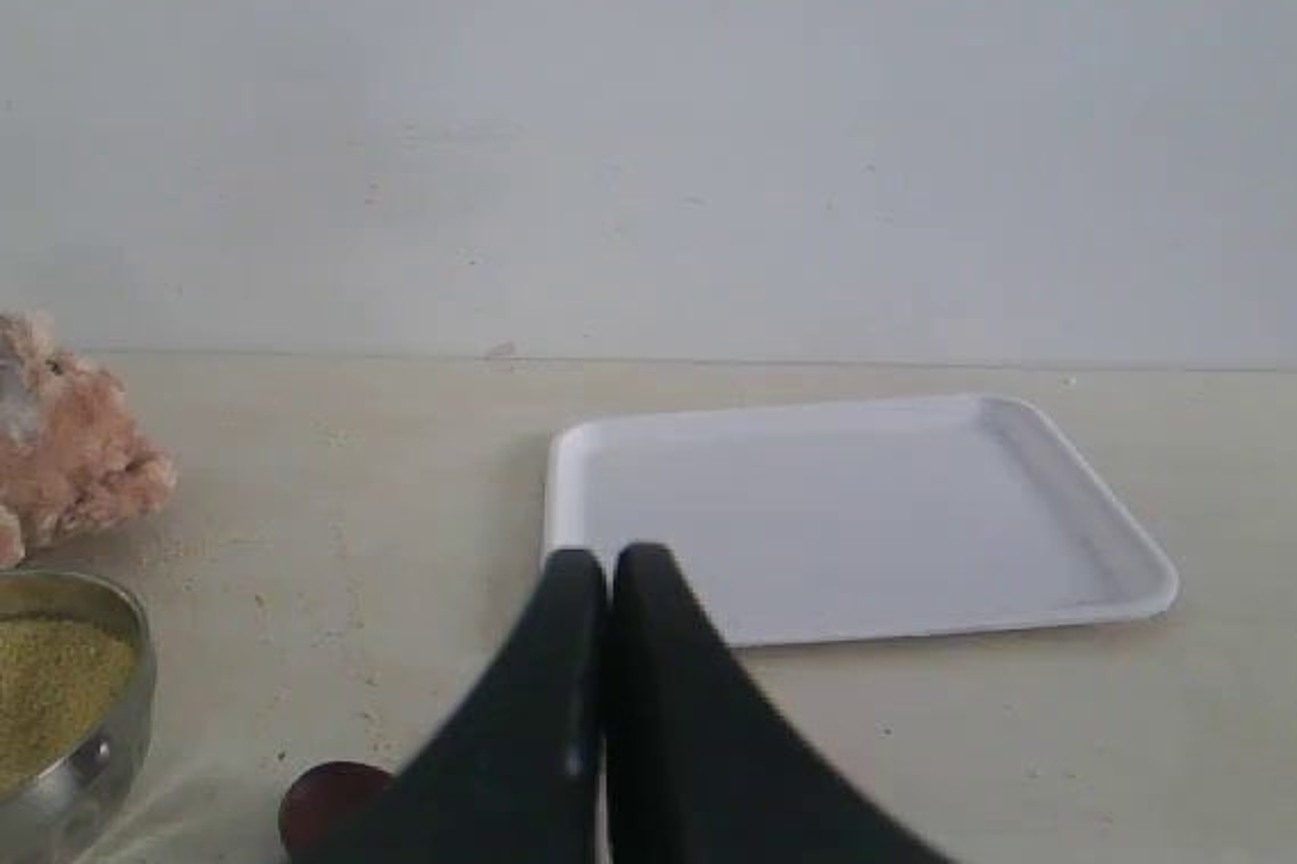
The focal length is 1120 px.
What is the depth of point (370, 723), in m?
0.431
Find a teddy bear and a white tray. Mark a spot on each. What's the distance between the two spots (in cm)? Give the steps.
Teddy bear: pixel (19, 447), depth ≈ 51.9 cm
White tray: pixel (865, 520), depth ≈ 53.3 cm
Offset across the image ≈ 39.3 cm
Depth offset = 53.3 - 51.9 = 1.4 cm
Total distance = √(offset across the image² + depth offset²) = √(39.3² + 1.4²) = 39.3 cm
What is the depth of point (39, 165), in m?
0.738
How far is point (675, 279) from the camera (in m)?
0.693
